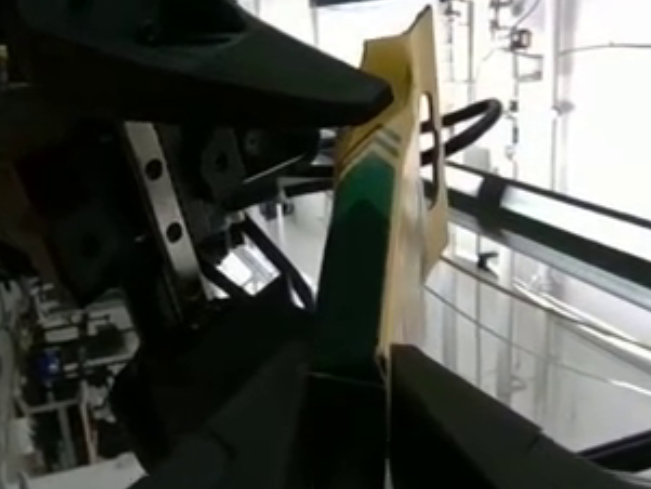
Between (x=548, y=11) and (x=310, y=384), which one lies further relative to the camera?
(x=548, y=11)

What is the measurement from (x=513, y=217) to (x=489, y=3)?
3.722ft

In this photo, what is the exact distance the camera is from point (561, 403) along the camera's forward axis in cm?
361.6

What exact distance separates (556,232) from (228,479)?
318.8cm

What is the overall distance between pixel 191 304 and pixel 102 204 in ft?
0.133

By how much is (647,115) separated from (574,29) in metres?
0.566

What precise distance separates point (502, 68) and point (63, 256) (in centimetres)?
364.1

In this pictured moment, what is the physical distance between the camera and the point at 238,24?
150 millimetres

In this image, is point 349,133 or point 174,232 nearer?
point 349,133

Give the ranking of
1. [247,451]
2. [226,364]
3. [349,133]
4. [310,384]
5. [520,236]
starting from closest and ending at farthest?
[247,451] → [310,384] → [349,133] → [226,364] → [520,236]

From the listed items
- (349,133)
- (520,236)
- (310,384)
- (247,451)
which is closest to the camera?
(247,451)

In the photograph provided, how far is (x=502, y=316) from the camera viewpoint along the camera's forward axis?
395.2 cm

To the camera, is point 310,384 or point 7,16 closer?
point 310,384

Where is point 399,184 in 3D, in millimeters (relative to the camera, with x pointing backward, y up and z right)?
(-116, 10, 12)

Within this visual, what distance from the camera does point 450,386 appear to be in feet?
0.293

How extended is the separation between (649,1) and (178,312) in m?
3.136

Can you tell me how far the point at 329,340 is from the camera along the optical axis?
0.095 m

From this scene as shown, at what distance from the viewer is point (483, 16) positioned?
3.657 meters

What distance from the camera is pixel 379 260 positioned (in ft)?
0.340

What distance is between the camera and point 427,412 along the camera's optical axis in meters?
0.083

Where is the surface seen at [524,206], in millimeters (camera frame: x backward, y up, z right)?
(-3298, 174, 911)

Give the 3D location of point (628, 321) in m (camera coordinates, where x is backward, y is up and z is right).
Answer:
(-3.228, -0.346, 1.354)

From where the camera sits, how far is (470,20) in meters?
3.745
